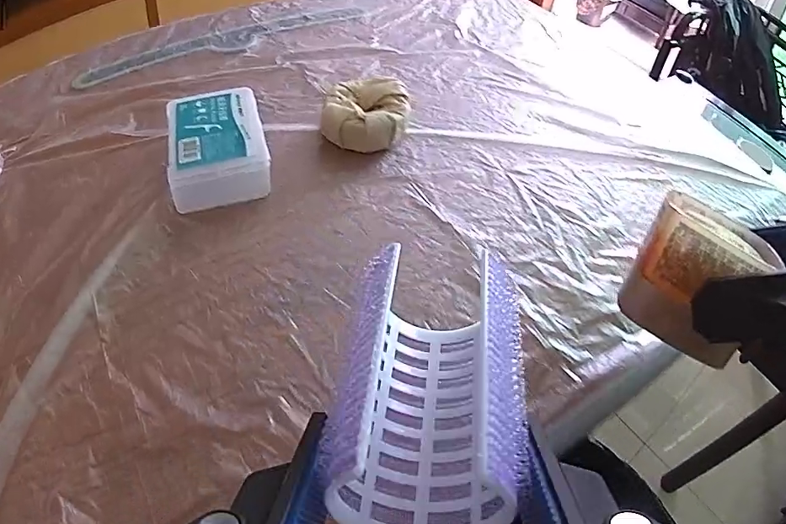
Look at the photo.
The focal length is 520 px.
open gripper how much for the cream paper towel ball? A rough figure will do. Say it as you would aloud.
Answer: five centimetres
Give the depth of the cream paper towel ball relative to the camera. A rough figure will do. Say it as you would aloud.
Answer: twenty-eight centimetres
